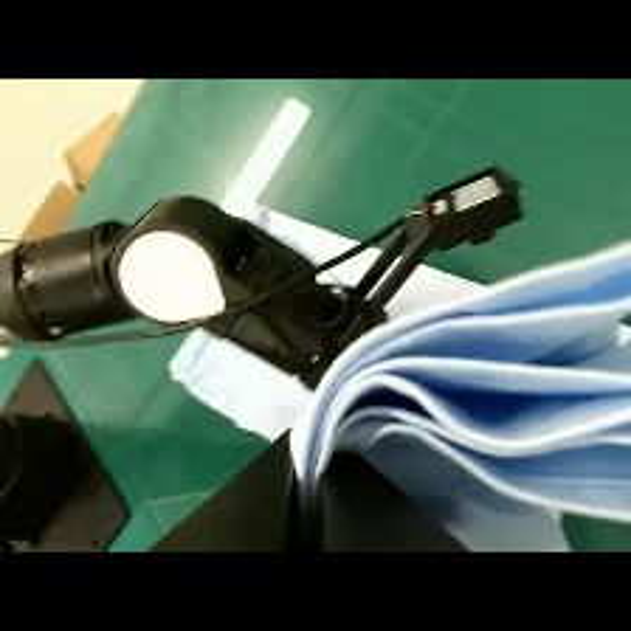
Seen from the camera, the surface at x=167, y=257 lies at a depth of 37 centimeters.
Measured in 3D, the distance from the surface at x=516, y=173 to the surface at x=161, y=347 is 39 centimeters.
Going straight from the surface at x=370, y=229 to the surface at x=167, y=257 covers 24 centimeters.
